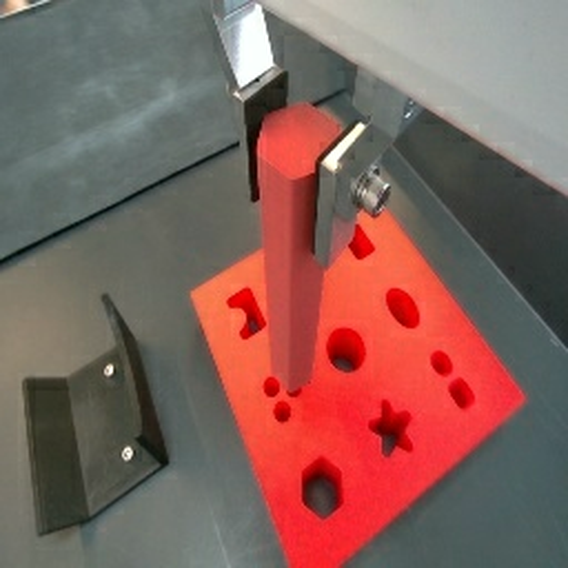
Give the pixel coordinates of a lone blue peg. No lone blue peg in view, so I can't say.
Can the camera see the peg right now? Yes.
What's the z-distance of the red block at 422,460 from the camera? 11.1 inches.
